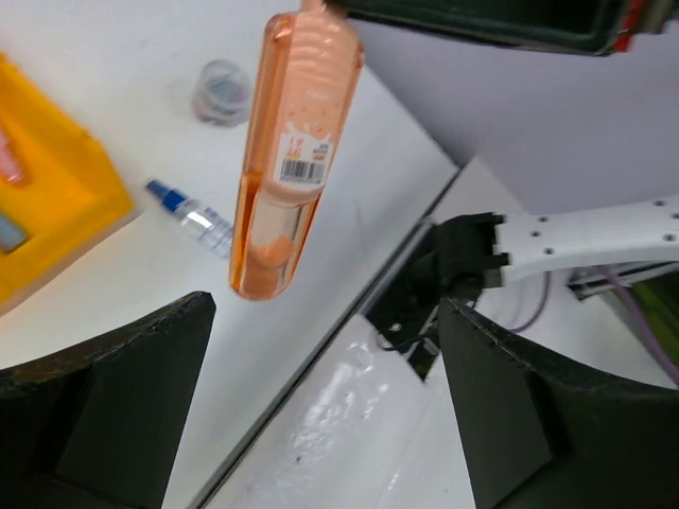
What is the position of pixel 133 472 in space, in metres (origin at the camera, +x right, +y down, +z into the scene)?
(-0.048, 0.050, 0.096)

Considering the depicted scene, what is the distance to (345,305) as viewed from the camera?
0.506 metres

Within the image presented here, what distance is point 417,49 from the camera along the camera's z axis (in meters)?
0.662

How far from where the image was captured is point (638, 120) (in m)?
0.558

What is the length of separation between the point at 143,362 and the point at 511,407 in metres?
0.085

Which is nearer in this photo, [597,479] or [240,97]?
[597,479]

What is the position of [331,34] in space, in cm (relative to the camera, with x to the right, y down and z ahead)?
(-0.2, -5.6, 10.4)

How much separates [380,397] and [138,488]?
411 millimetres

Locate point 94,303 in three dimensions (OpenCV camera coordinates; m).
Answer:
(-0.224, 0.042, 0.378)

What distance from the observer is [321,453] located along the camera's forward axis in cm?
42.8

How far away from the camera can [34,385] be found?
0.222 ft

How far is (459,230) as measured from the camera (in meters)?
0.456

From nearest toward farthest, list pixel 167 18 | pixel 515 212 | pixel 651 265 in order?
pixel 167 18 → pixel 651 265 → pixel 515 212

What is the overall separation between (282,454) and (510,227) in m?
0.327

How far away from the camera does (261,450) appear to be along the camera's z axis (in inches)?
15.78

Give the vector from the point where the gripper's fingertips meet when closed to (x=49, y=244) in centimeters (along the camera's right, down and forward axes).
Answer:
(-23.5, -2.8, 19.3)

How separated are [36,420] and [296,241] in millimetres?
82

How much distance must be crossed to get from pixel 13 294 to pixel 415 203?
49.1cm

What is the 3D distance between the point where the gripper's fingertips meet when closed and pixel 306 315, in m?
0.333

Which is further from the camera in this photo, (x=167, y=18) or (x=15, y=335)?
(x=167, y=18)

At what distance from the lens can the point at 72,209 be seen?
1.291 feet

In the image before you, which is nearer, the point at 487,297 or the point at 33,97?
the point at 33,97

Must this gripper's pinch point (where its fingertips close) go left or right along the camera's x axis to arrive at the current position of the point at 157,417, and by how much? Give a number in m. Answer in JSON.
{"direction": "left", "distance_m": 0.042}

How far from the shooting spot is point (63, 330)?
1.180 ft

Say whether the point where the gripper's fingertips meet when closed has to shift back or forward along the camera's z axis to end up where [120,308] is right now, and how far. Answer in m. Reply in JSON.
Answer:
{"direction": "forward", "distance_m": 0.238}

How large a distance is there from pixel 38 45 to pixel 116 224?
21.3 centimetres

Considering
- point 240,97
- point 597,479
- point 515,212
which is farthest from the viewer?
point 515,212
